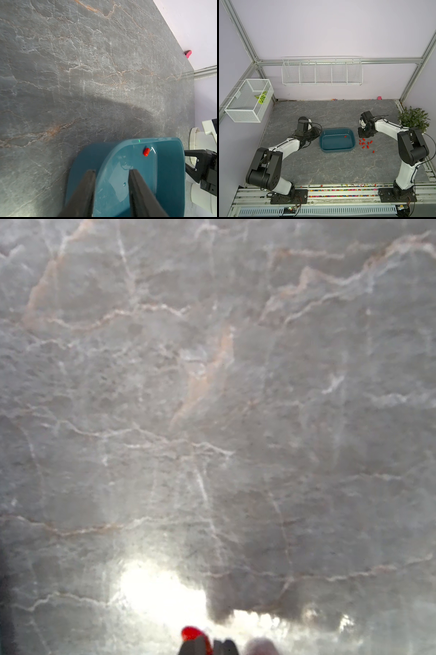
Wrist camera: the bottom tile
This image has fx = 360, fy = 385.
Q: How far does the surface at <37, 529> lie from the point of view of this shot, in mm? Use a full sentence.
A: The estimated depth of the surface at <37, 529> from the camera is 111 millimetres.
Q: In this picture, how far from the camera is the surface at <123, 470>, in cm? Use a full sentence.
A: The surface at <123, 470> appears at a camera distance of 10.4 centimetres.
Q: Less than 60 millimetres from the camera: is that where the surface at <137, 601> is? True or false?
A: False.
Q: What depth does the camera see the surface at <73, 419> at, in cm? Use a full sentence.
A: Along the camera's viewing axis, the surface at <73, 419> is 10.4 centimetres out.
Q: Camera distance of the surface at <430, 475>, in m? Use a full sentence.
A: The camera sees the surface at <430, 475> at a depth of 0.095 metres.
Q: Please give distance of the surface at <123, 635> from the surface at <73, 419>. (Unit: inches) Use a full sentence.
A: A string stretched from the surface at <123, 635> to the surface at <73, 419> would measure 2.6 inches.
